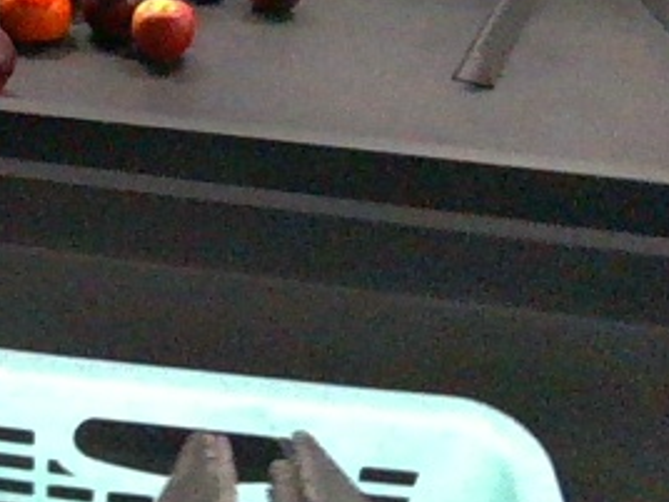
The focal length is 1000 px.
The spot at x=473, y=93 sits 117 cm from the camera.
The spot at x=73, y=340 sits 71 cm from the camera.
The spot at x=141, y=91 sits 106 cm from the camera.
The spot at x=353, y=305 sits 80 cm from the camera.
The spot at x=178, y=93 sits 107 cm from the camera.
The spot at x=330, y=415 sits 43 cm from the camera.
